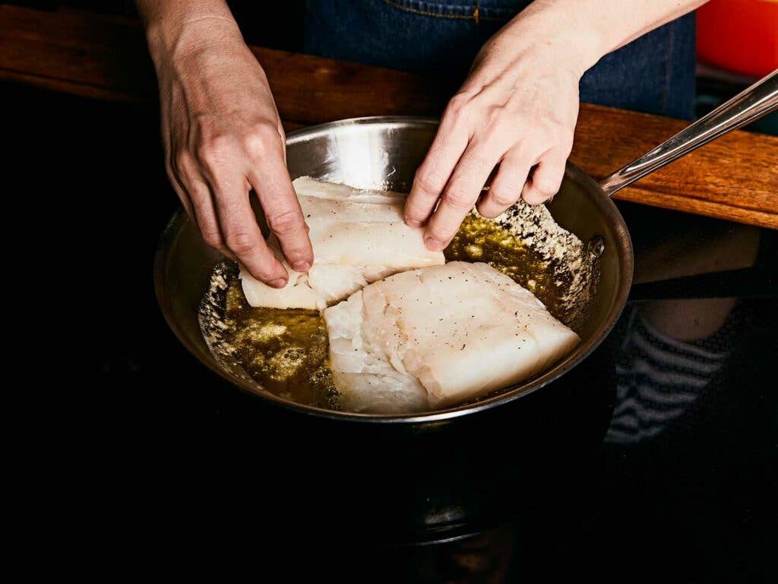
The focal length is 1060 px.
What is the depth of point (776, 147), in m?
0.822
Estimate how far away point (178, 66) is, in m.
0.686
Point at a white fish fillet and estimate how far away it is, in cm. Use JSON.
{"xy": [438, 338], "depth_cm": 67.2}
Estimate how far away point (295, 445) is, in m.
0.650
